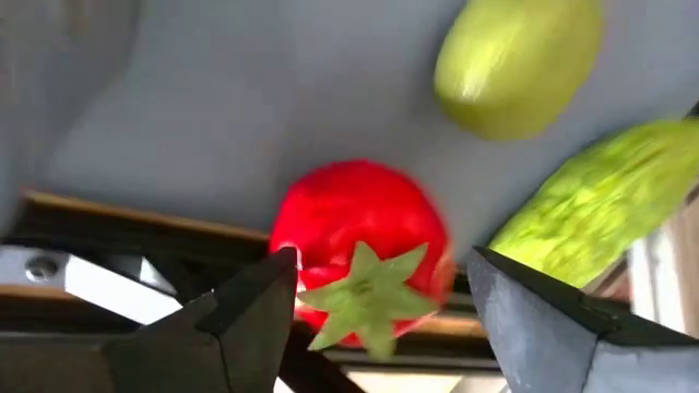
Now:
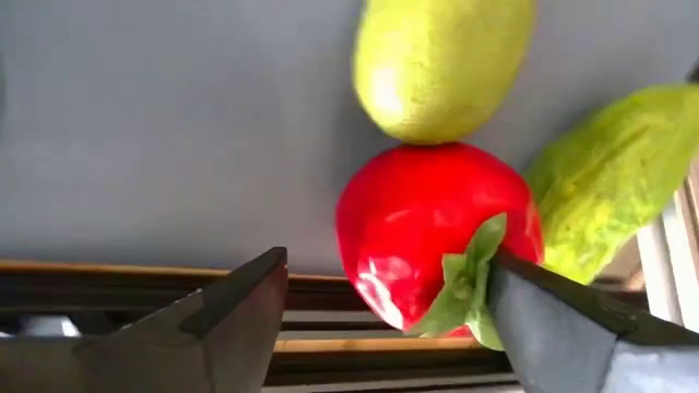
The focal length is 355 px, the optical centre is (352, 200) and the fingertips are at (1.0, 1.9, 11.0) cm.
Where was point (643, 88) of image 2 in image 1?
[659, 119]
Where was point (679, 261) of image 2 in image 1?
[664, 277]
